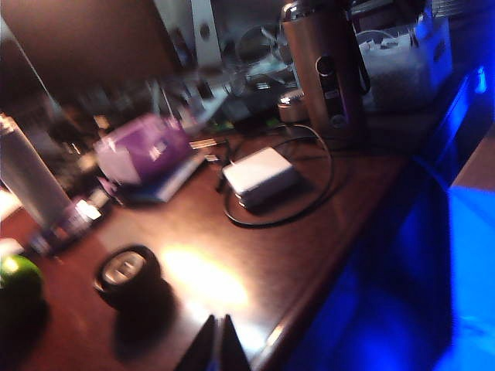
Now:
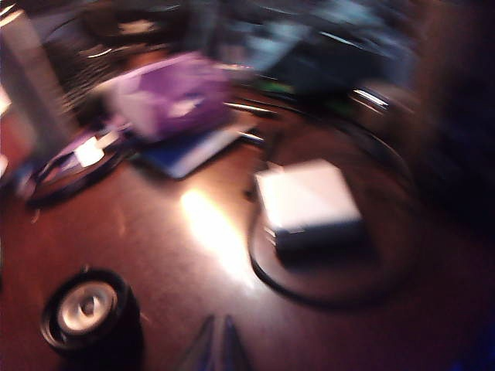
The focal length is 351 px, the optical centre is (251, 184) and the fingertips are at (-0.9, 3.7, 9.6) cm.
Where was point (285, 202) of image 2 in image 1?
[243, 176]
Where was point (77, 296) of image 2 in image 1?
[114, 265]
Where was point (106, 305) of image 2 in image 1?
[137, 265]
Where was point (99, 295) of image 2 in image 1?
[130, 261]
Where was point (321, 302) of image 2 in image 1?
[283, 221]
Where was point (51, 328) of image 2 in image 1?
[100, 283]
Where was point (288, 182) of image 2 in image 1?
[243, 166]
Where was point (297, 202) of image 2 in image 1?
[251, 173]
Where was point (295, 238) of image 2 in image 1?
[254, 194]
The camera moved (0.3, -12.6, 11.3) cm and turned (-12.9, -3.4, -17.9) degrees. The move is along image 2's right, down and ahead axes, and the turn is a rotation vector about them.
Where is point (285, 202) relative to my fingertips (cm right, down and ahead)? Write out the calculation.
Same point in image 1: (243, 176)
Lens distortion: small
Corrected for the turn = (243, 176) rotated by (12.9, 3.4, 17.9) degrees = (279, 98)
Disparity in y = 98 − 202 = -104 px
Pixels from centre = 98 − 184 = -86 px
Depth = (focal length × move down − pixels from centre × move ahead) ÷ disparity = (351 × (-12.6) − (-86) × 11.3) ÷ (-104) = (-4422.6 − (-971.8)) ÷ (-104) = -3450.8 ÷ (-104) = 33.2 cm
Right of the camera ≈ 3.1 cm
Down from the camera ≈ 1.8 cm
Offset = (right, down, depth) − fingertips = (3.1, 1.8, 33.2) − (-0.9, 3.7, 9.6) = (4.0, -1.9, 23.6) cm
Is that point where the fingertips would close? no
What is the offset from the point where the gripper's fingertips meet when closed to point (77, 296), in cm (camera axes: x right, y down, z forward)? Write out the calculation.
Same point in image 1: (114, 265)
Lens distortion: small
Corrected for the turn = (114, 265) rotated by (12.9, 3.4, 17.9) degrees = (133, 144)
Disparity in y = 144 − 296 = -152 px
Pixels from centre = 144 − 184 = -40 px
Depth = (focal length × move down − pixels from centre × move ahead) ÷ disparity = (351 × (-12.6) − (-40) × 11.3) ÷ (-152) = (-4422.6 − (-452)) ÷ (-152) = -3970.6 ÷ (-152) = 26.1 cm
Right of the camera = (x − centre x) × depth ÷ focal length = (77 − 251) × 26.1 ÷ 351 = -12.9 cm
Down from the camera = (y − centre y) × depth ÷ focal length = (296 − 184) × 26.1 ÷ 351 = 8.3 cm
Offset = (right, down, depth) − fingertips = (-12.9, 8.3, 26.1) − (-0.9, 3.7, 9.6) = (-12.0, 4.6, 16.5) cm
Is that point where the fingertips would close? no
